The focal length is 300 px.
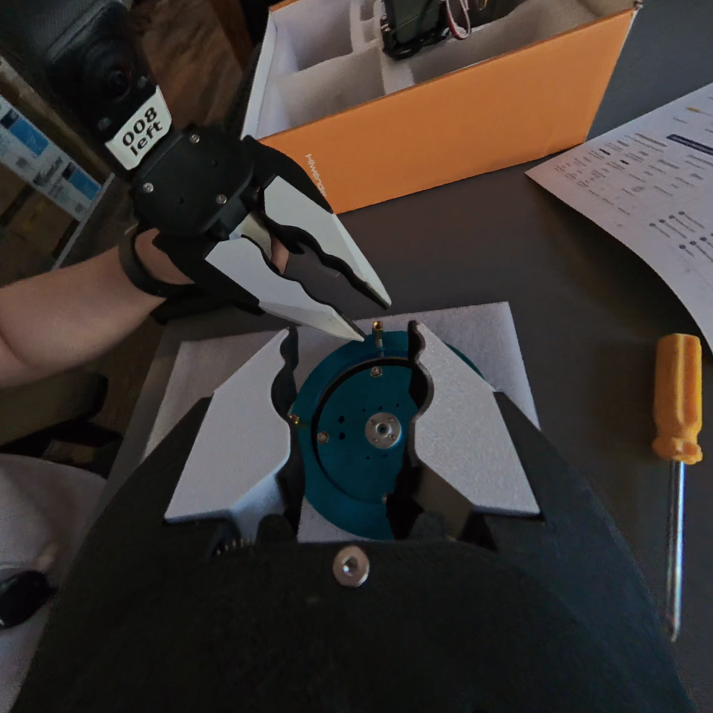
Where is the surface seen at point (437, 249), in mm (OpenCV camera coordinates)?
(69, -90, 255)

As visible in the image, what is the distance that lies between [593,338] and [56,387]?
2.144 ft

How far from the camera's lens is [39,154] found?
196.0 cm

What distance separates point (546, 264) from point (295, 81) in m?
0.324

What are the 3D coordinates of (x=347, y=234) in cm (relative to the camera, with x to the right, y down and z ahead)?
(-0.5, -7.4, 18.3)

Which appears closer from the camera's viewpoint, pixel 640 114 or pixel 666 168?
pixel 666 168

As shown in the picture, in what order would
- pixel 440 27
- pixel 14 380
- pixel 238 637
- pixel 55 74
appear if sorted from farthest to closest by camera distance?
pixel 14 380
pixel 440 27
pixel 55 74
pixel 238 637

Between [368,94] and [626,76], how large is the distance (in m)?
0.249

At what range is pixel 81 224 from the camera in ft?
7.063

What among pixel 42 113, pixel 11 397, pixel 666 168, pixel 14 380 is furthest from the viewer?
pixel 42 113

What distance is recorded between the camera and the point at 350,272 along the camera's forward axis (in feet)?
0.585

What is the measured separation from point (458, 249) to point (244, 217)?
0.166m

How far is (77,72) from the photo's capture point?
0.359 feet

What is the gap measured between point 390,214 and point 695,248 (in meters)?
0.214

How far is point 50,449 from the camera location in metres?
1.270

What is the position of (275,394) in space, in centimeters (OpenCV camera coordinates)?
(-2.5, 1.2, 9.5)

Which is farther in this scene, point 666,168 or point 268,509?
point 666,168

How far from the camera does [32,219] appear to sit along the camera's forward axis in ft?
6.221

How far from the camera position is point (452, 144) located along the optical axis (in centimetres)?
25.3

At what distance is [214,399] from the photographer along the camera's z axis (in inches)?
3.57

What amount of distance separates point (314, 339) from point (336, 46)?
45.1 cm

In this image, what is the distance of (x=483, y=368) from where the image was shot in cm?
19.8

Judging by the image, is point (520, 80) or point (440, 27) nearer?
point (520, 80)
